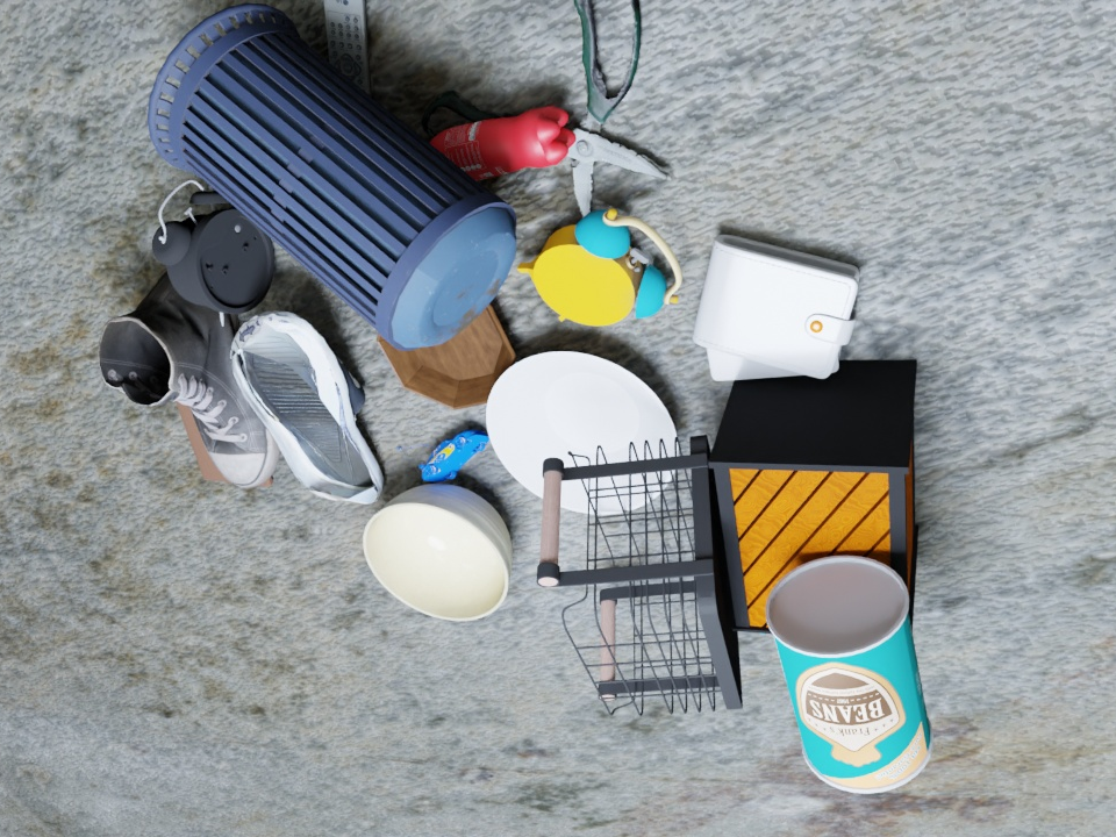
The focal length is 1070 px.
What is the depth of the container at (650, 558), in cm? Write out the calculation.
Opposite edges: (698, 436), (698, 710)
Physical span across the line of sight ≈ 23.1 cm
Span in pixels = 710 − 436 = 274 px
Depth = focal length × physical span / span in pixels = 1070 × 23.1 / 274 = 90.2 cm
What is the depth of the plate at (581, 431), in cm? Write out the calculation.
Opposite edges: (488, 432), (677, 432)
Physical span across the line of sight ≈ 16.8 cm
Span in pixels = 677 − 488 = 189 px
Depth = focal length × physical span / span in pixels = 1070 × 16.8 / 189 = 95.1 cm
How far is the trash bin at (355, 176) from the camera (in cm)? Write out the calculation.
Opposite edges: (176, 46), (485, 309)
Physical span across the line of sight ≈ 29.1 cm
Span in pixels = √((485 − 176)² + (309 − 46)²) = 406 px
Depth = focal length × physical span / span in pixels = 1070 × 29.1 / 406 = 76.7 cm
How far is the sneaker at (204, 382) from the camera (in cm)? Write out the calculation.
Opposite edges: (109, 321), (277, 460)
Physical span across the line of sight ≈ 20.4 cm
Span in pixels = √((277 − 109)² + (460 − 321)²) = 218 px
Depth = focal length × physical span / span in pixels = 1070 × 20.4 / 218 = 100.1 cm
